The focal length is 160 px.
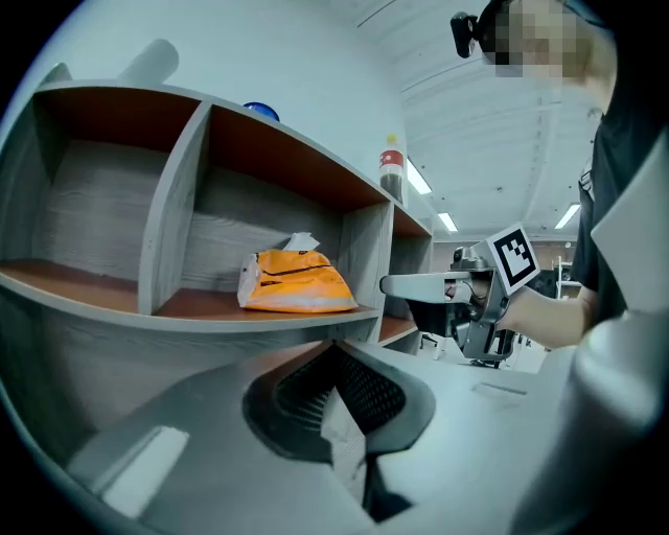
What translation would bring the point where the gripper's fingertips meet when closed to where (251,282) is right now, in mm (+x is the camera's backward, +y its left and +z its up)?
(-65, 108, 33)

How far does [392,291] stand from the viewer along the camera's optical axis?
188 mm

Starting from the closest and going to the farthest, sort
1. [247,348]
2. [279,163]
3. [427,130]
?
[279,163]
[247,348]
[427,130]

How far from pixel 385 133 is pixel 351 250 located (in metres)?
0.546

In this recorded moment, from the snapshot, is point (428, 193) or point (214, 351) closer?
point (214, 351)

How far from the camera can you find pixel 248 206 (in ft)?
0.788

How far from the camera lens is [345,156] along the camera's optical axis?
0.377m

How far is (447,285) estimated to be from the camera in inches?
6.01

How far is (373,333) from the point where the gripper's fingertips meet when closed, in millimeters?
183

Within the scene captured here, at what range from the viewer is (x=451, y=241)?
435.3 cm

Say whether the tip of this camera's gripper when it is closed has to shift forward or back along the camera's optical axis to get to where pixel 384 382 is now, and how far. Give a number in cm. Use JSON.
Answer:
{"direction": "back", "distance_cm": 5.3}

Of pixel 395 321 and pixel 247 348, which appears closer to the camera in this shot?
pixel 247 348

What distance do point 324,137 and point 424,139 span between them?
6.968ft

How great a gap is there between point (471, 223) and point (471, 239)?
74.0 centimetres

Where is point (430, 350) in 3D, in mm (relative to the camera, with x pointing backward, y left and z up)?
(-2275, -1622, -1458)

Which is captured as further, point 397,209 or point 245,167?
point 397,209

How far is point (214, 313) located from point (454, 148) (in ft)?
8.897

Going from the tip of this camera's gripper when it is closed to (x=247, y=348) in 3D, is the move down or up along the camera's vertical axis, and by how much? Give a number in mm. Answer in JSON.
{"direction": "down", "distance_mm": 95}

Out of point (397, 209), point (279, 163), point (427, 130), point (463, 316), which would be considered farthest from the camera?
point (427, 130)

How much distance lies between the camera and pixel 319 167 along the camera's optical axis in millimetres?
208

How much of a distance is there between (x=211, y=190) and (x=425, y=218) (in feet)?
1.816

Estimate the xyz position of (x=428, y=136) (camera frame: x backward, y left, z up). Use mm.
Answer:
(-1474, -1158, 1619)

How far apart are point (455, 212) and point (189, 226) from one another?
4.548 m

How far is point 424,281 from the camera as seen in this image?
16.4cm

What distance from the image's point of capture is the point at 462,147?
1.439 metres

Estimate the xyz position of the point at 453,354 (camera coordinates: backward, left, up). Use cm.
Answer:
(-207.2, -197.0, -149.5)

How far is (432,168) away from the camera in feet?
6.693
